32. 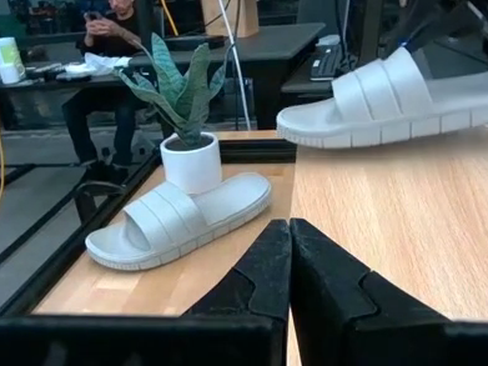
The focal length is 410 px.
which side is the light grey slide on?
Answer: right
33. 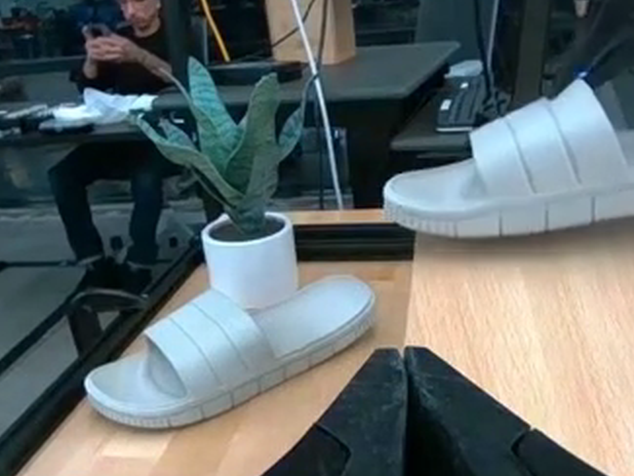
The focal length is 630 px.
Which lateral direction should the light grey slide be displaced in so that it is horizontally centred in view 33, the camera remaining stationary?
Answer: left
